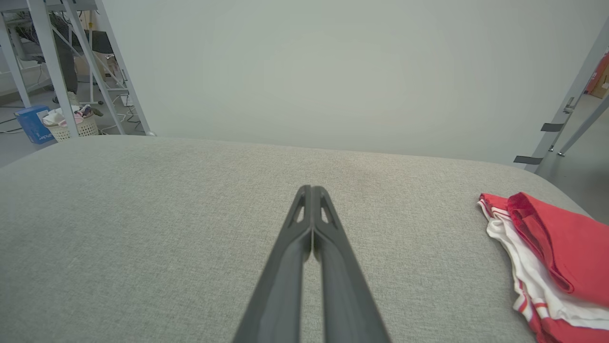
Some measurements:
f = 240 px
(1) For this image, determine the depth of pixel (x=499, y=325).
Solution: Around 7.5in.
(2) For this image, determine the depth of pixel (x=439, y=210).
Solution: Around 12.1in.
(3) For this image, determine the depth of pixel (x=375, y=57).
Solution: Around 21.1in.
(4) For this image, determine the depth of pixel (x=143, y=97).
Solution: Around 30.0in.
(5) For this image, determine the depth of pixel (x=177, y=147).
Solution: Around 18.6in.
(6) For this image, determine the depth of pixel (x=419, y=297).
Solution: Around 8.4in.
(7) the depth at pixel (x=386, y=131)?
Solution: I'd estimate 24.6in.
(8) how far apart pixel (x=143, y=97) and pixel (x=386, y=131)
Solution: 30.4in
